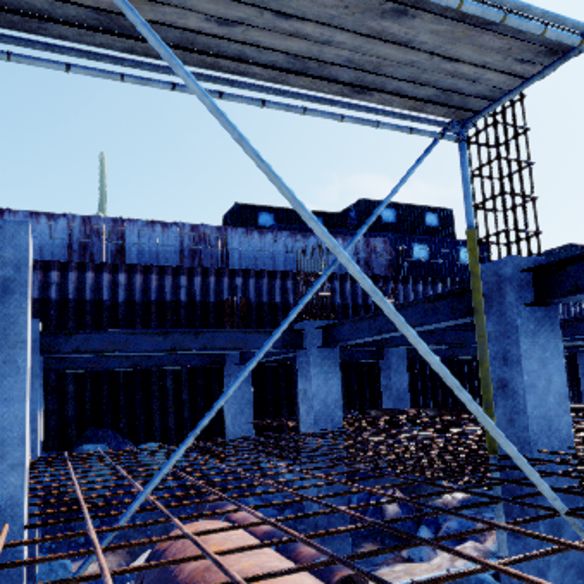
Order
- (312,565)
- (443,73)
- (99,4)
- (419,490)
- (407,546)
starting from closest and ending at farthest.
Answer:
1. (312,565)
2. (407,546)
3. (99,4)
4. (443,73)
5. (419,490)

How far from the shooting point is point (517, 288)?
18.2 feet

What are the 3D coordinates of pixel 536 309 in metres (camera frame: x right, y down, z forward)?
(2.56, 0.19, 5.62)

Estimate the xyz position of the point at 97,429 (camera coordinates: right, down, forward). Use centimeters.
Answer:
(-592, 427, 1712)

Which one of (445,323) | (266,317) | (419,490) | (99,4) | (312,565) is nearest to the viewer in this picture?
(312,565)

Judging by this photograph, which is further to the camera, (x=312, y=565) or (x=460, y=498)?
(x=460, y=498)

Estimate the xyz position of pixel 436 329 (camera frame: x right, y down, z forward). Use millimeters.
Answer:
(3110, 827, 11545)

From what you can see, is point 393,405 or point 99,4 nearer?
point 99,4

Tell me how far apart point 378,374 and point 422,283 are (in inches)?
180

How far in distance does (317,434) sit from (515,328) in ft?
13.9

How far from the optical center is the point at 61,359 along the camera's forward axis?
1328 cm

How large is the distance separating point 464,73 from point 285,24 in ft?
5.03

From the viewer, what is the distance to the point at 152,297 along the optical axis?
61.5ft

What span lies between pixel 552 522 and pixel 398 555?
23.2 feet

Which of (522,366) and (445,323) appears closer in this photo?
(522,366)

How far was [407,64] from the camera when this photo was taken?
13.9 ft

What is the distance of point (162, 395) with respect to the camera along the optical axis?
18.4 metres

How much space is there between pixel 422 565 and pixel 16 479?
857cm

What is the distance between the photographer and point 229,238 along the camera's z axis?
22.9 meters

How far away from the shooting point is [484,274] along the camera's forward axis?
19.5ft

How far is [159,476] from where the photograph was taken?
11.9 feet

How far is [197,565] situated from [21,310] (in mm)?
2225

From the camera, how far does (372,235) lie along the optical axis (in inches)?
1014
